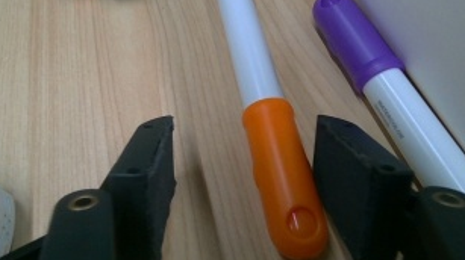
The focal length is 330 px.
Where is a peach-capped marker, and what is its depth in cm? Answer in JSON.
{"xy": [296, 218], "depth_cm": 9.0}
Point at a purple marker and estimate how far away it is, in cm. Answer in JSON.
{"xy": [438, 160], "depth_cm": 9.8}
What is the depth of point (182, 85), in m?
0.129
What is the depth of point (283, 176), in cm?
9.3
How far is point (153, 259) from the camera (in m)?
0.071
